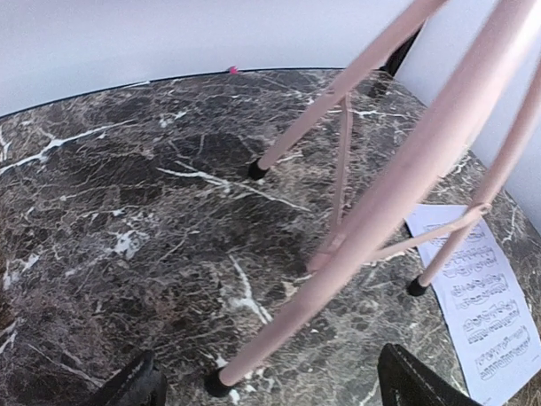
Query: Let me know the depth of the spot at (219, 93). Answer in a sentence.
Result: The spot at (219, 93) lies at roughly 421 mm from the camera.
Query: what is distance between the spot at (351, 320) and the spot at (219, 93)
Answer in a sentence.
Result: From the spot at (351, 320) to the spot at (219, 93) it is 346 mm.
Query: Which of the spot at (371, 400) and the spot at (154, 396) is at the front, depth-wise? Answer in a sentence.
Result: In the comparison between the spot at (371, 400) and the spot at (154, 396), the closer to the camera is the spot at (154, 396).
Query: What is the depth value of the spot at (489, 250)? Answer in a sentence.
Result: From where the picture was taken, the spot at (489, 250) is about 389 mm away.
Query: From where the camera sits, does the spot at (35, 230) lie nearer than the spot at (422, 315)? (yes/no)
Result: Yes.
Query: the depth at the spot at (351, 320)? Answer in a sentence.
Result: Measured from the camera, the spot at (351, 320) is 262 mm away.
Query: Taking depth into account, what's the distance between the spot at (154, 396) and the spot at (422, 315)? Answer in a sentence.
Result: Measured point to point, the spot at (154, 396) and the spot at (422, 315) are 295 mm apart.
